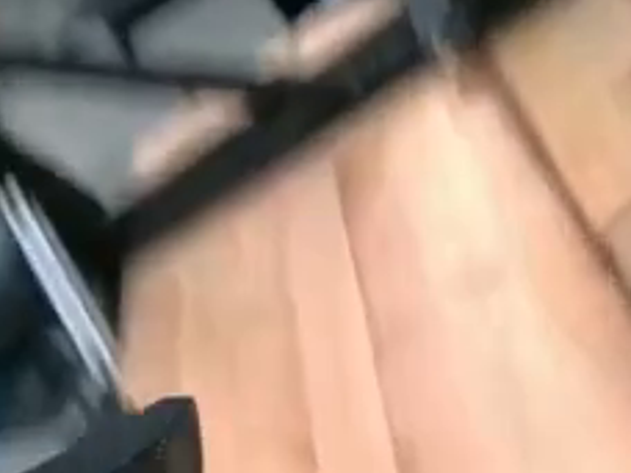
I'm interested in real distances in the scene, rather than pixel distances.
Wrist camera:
- Euclidean the point at (330,311)–the point at (444,20): 234 mm.
- deeper object, the point at (4,156) vs the point at (607,12): The point at (4,156).
- farther of the point at (444,20) and the point at (557,236): The point at (444,20).
- the point at (31,286) minus the point at (286,297) depth: 179 mm.
- the point at (330,311) z distance from camera: 550 mm.
